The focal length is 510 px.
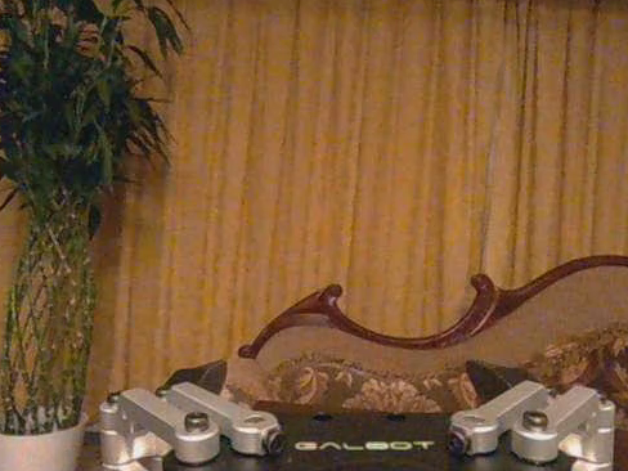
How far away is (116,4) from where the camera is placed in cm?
188.2

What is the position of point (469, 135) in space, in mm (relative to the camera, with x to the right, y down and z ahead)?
(742, -476, 2423)

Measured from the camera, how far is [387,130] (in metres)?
2.451

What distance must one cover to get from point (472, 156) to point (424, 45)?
0.586 metres

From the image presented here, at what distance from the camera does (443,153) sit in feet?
7.969

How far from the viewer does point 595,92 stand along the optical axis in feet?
7.966

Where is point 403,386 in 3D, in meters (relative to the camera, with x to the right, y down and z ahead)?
(0.297, 0.503, 1.660)

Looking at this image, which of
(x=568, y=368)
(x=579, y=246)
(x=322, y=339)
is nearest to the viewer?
(x=568, y=368)

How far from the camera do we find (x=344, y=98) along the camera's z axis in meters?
2.461

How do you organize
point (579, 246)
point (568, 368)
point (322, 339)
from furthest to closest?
point (579, 246) → point (322, 339) → point (568, 368)

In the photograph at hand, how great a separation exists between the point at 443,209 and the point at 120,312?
1.644 metres

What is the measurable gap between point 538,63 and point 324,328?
167.0 centimetres

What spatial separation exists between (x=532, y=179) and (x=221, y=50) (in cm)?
162.1

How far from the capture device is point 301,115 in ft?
8.092

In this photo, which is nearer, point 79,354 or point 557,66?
point 79,354

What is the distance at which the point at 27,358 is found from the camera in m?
1.923

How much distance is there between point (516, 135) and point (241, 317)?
1.595 m

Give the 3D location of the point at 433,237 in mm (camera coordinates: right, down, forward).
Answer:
(574, 11, 2435)

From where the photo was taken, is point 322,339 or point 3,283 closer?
point 322,339

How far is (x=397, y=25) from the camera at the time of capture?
246.9 cm

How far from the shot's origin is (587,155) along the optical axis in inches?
95.18

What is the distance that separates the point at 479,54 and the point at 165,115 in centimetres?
154.5

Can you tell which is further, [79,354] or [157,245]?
[157,245]
